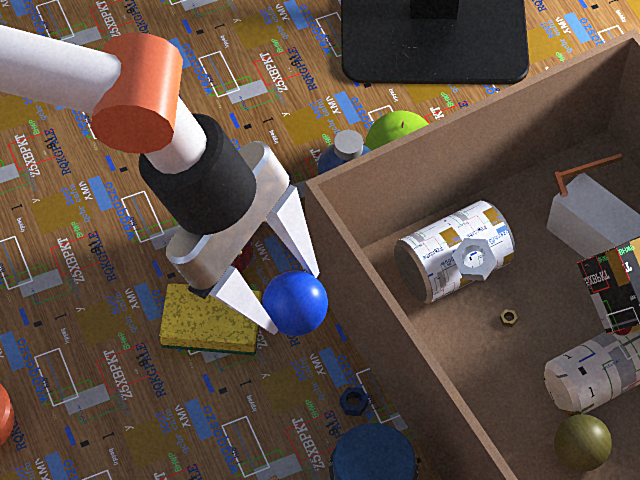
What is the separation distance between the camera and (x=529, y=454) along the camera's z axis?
1621 millimetres

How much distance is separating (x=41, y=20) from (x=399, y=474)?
2.506 ft

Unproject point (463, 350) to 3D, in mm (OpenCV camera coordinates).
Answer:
(150, 116, 1683)

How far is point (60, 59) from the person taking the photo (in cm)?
112.0

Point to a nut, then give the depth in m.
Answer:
[356, 394], 1.650 m

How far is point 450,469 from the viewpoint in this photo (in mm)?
1568

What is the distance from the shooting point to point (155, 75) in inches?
44.76

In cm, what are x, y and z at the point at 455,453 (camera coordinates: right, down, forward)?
(12.9, 20.4, 153.0)

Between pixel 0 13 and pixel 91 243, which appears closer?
pixel 91 243

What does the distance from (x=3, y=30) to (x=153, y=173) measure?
0.164m

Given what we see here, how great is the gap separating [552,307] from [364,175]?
10.22 inches

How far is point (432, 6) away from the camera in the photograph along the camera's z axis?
6.200 feet

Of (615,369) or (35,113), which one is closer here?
(615,369)

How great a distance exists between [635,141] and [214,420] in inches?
22.20

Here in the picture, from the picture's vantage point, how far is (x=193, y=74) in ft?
6.151

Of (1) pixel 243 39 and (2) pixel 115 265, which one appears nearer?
(2) pixel 115 265

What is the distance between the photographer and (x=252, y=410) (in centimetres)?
164.7

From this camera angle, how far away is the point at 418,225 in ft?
5.788
